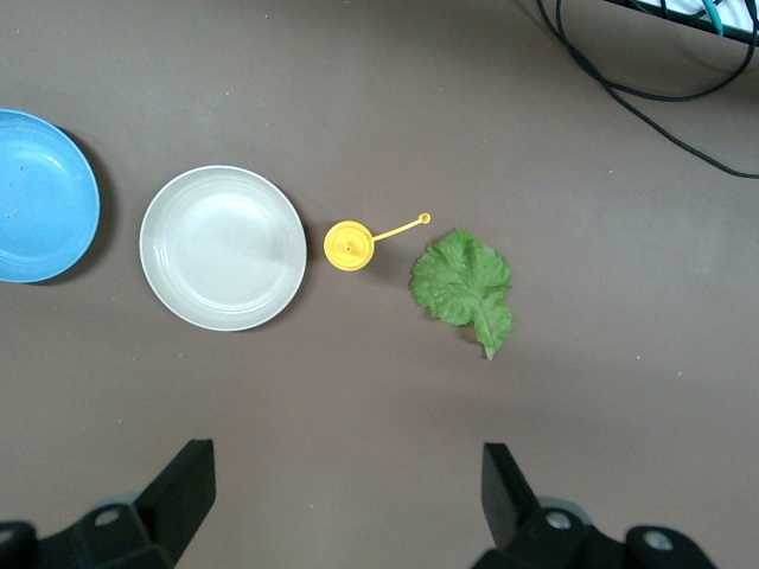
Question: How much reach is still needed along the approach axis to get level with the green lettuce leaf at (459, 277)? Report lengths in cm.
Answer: Something like 41.8 cm.

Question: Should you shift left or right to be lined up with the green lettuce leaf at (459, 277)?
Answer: The green lettuce leaf at (459, 277)? right.

